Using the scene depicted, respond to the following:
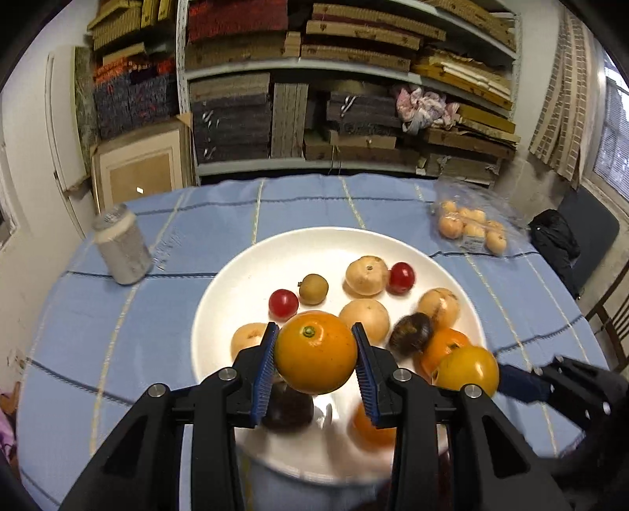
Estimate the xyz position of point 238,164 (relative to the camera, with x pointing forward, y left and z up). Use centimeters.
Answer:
(110.6, 39.2, 52.4)

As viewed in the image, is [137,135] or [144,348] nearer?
[144,348]

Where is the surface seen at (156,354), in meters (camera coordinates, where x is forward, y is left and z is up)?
(0.187, 0.155, -0.085)

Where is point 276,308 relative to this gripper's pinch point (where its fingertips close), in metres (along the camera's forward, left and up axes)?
(0.078, 0.034, -0.001)

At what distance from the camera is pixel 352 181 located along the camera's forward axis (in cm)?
45.9

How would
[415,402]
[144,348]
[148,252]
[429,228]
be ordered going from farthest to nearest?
[429,228], [148,252], [144,348], [415,402]

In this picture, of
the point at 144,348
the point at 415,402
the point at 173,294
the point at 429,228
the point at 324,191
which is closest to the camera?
the point at 415,402

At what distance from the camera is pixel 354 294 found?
0.252m

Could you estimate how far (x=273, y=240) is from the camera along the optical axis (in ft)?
0.863

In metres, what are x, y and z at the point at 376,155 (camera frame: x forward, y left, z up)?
(1.135, -0.315, 0.581)

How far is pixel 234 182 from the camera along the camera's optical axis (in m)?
0.446

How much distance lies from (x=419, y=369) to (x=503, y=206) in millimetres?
335

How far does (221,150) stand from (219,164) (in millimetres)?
78

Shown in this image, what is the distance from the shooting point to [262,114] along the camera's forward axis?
96.4 centimetres

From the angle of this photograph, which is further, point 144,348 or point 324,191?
point 324,191

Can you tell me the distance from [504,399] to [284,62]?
126.0cm

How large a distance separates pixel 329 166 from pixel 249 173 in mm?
422

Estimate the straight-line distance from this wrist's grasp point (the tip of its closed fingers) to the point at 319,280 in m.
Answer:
0.101

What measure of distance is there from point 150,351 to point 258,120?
112.4 centimetres

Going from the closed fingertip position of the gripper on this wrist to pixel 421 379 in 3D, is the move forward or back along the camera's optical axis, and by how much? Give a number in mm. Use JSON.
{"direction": "back", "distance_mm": 57}

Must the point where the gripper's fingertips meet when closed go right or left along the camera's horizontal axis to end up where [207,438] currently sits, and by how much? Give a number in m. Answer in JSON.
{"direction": "left", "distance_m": 0.029}

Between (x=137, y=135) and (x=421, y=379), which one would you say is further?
(x=137, y=135)

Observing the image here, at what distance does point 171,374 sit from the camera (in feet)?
0.578

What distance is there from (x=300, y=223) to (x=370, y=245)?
4.70 inches

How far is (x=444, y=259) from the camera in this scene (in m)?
0.310

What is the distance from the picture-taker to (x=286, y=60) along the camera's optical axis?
776 mm

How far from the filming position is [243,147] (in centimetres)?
106.6
